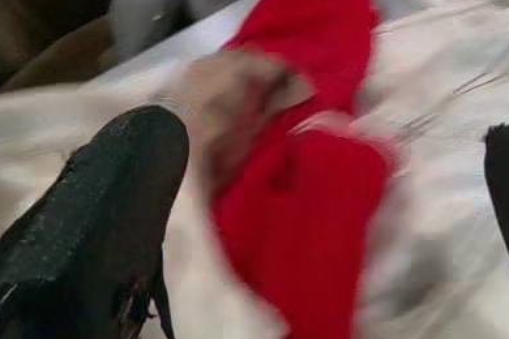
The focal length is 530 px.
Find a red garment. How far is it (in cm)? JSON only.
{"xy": [293, 214], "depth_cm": 15.4}
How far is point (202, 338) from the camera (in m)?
0.123
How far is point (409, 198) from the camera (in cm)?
16.1
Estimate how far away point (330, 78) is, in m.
0.271
